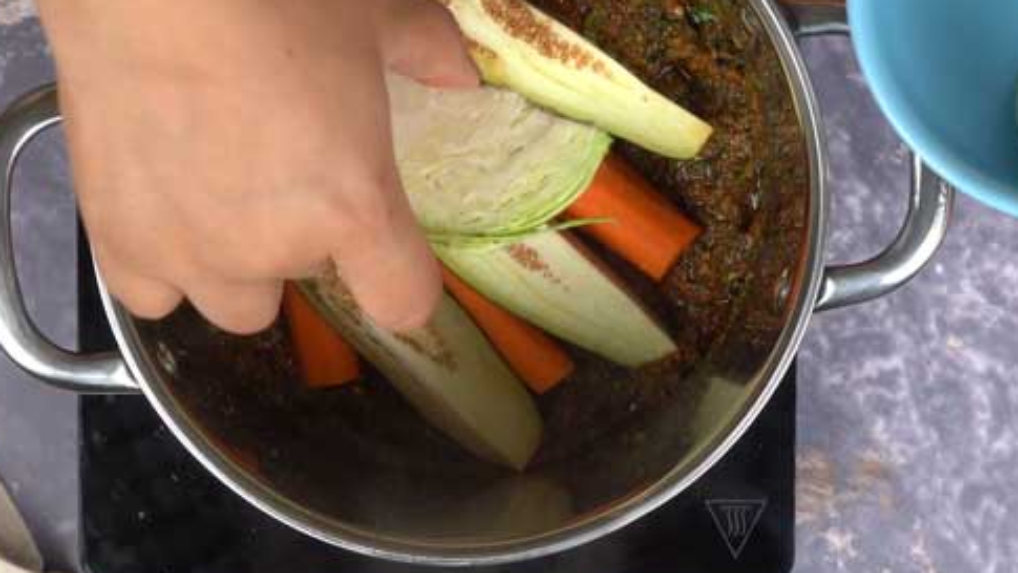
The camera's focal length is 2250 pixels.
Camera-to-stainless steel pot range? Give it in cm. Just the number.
78.7
